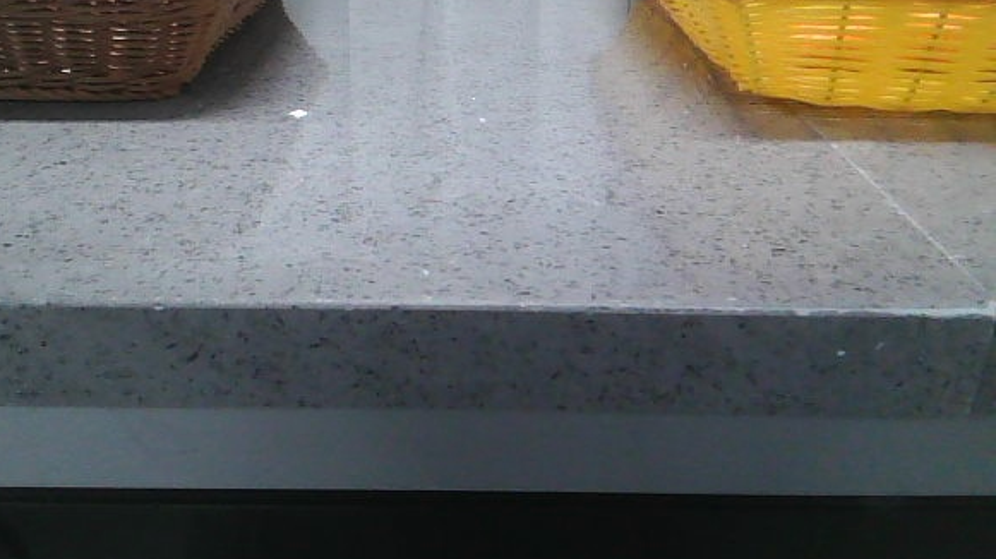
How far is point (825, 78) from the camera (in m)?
0.36
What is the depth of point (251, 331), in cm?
25.5
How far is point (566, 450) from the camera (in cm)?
29.5
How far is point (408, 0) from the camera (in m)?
0.85
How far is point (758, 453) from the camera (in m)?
0.29
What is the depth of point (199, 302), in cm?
25.2
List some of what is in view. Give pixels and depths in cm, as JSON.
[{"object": "yellow wicker basket", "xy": [907, 40], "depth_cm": 34.4}]
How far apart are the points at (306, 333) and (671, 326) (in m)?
0.11
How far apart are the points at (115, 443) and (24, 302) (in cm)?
7.1
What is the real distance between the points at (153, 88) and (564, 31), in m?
0.54
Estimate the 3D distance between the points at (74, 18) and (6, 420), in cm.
17.0
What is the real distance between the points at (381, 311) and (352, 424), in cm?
6.2
